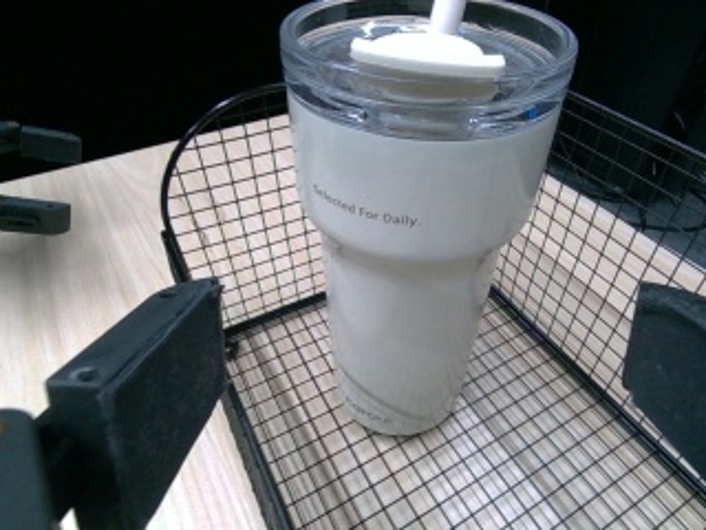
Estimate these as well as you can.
[INFO] depth reading for the tumbler located at (418, 241): 16.2 cm
